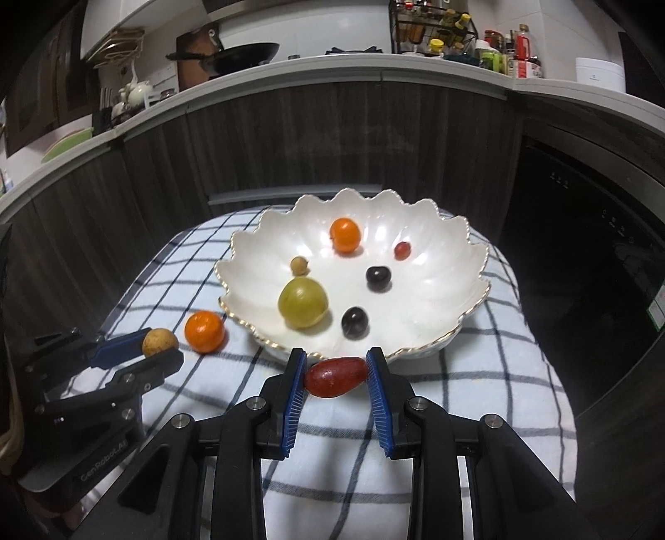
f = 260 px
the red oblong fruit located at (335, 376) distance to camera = 11 centimetres
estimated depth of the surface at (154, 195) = 77 centimetres
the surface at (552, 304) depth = 45 centimetres
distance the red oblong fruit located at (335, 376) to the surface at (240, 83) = 76 centimetres
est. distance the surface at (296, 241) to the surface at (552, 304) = 59 centimetres
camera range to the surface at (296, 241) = 35 centimetres
